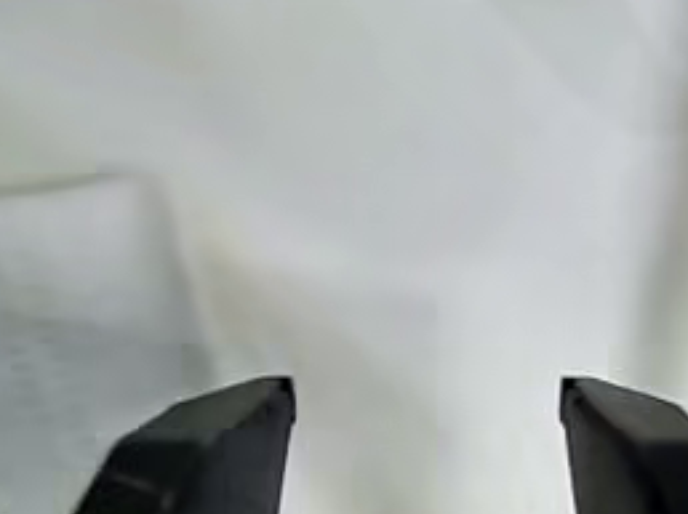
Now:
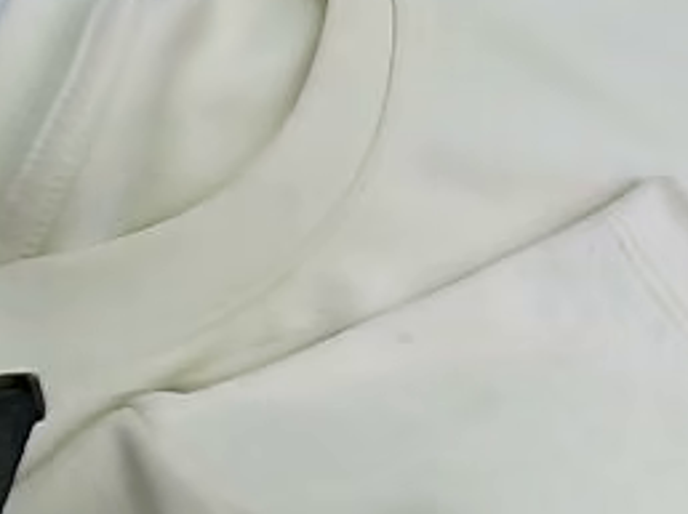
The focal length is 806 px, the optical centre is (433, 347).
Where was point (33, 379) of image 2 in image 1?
on the gripper
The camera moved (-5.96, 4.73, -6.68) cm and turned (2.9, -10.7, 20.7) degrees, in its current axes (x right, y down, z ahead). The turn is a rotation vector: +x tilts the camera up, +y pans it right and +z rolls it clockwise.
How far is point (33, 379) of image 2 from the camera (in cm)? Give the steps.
In image 1: it moves with the camera, so can't triangulate
Depth by eye ~ 10.3 cm
